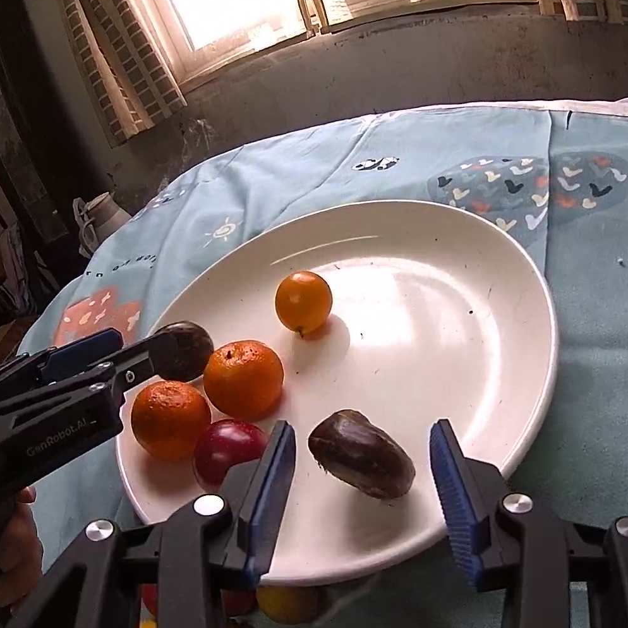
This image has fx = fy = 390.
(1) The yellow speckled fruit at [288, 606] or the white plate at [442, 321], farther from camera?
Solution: white plate
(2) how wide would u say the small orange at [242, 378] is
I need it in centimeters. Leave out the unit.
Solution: 4.3
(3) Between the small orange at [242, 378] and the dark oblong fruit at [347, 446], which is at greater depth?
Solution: small orange
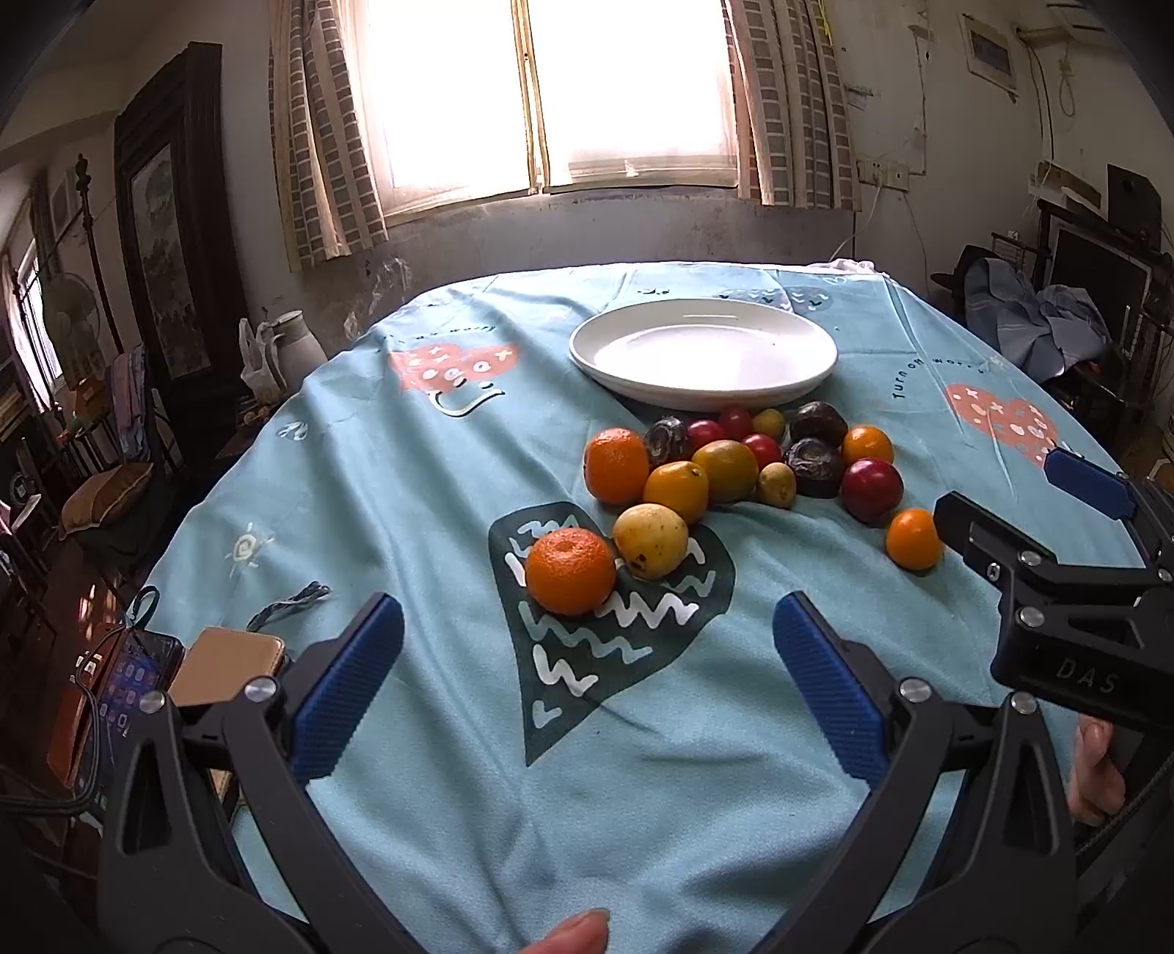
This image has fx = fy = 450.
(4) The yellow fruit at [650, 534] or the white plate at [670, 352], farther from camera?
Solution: white plate
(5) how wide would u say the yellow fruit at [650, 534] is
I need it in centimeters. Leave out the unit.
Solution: 3.6
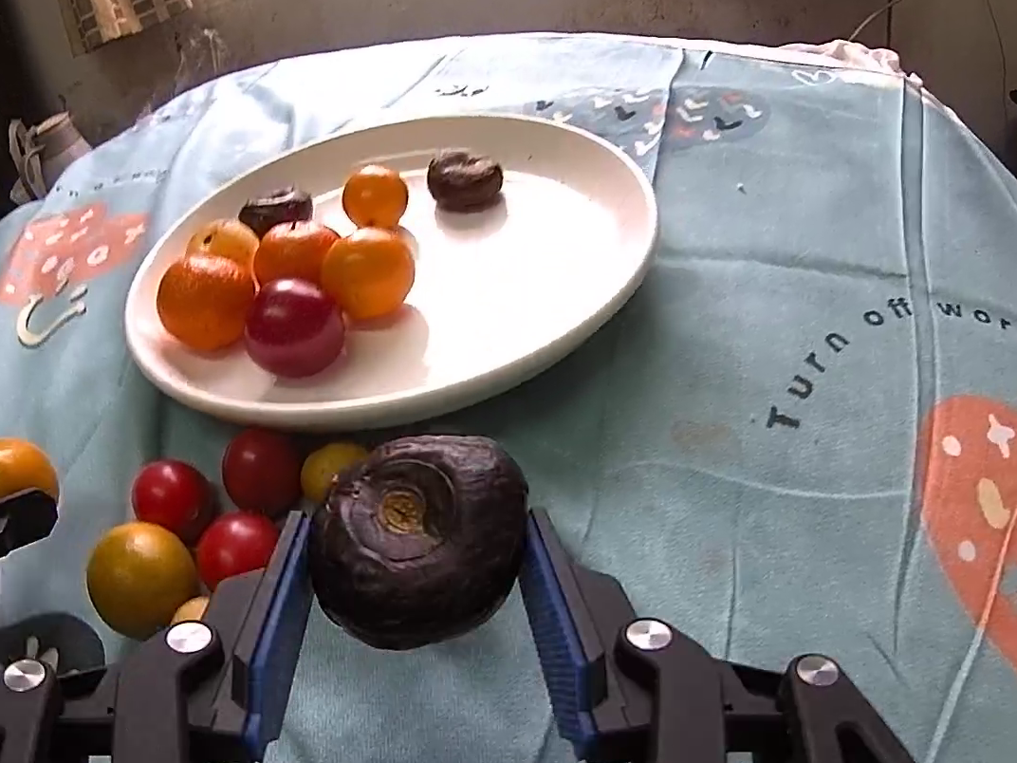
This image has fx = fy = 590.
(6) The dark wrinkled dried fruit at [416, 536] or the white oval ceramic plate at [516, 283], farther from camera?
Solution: white oval ceramic plate
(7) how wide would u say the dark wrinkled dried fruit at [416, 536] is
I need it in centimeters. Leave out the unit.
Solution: 4.1
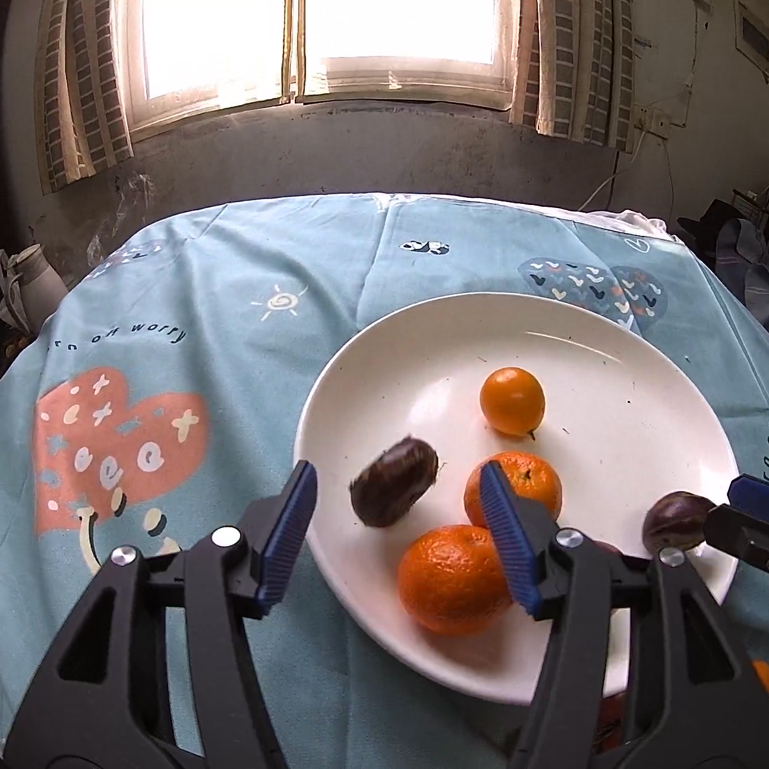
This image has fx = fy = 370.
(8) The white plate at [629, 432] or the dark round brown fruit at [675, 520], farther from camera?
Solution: white plate
